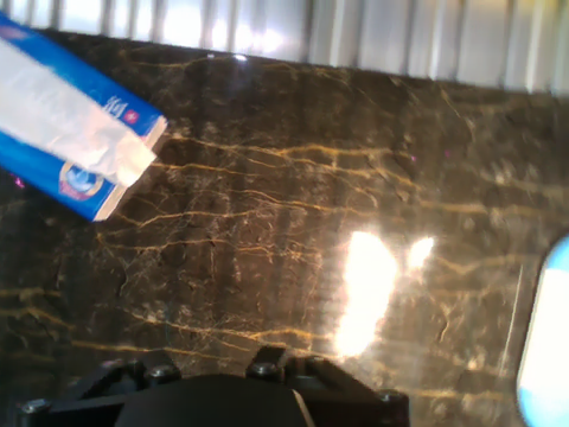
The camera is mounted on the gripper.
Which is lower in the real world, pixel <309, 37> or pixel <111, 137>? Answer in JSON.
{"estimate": "pixel <309, 37>"}
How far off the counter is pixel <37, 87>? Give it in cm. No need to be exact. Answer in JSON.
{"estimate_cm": 5}
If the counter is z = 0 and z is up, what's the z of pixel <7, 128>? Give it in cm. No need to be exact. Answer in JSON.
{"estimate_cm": 5}
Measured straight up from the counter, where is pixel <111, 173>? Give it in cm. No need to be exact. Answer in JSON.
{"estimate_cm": 6}
